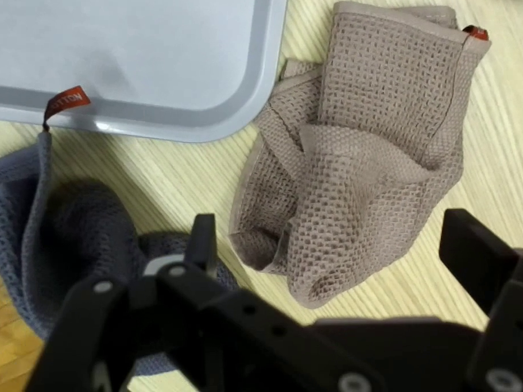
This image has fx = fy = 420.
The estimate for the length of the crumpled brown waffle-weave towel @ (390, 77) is 8.6 in.
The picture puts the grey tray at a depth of 11.1 in.
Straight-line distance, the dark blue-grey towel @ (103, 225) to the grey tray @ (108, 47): 4.8 in.
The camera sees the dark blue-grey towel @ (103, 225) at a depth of 11.4 in.
